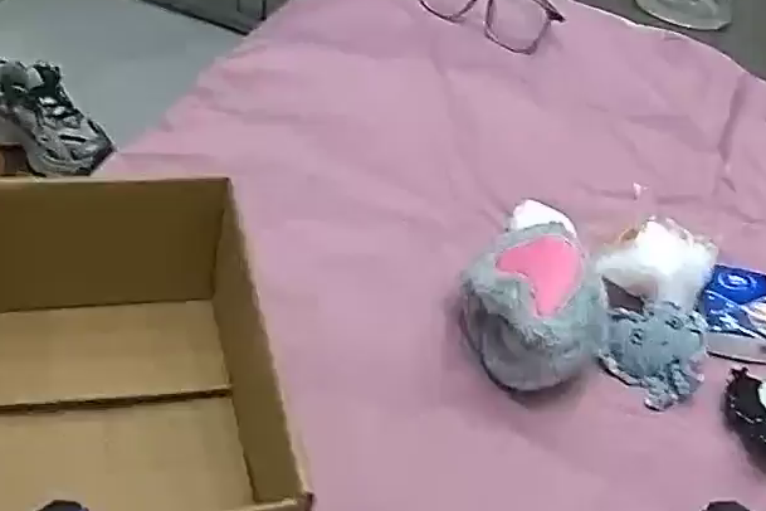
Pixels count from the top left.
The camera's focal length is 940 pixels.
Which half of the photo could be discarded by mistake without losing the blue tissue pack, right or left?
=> Left
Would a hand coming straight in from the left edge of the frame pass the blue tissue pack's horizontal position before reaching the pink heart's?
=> No
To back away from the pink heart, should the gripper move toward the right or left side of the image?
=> Left
